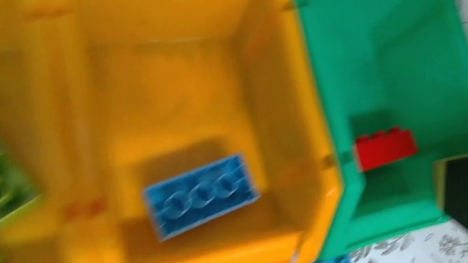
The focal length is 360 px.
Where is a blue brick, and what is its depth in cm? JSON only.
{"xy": [184, 201], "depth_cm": 21.1}
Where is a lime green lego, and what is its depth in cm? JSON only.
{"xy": [0, 190], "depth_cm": 19.4}
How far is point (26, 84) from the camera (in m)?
0.213
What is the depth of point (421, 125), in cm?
26.4
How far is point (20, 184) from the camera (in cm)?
19.6
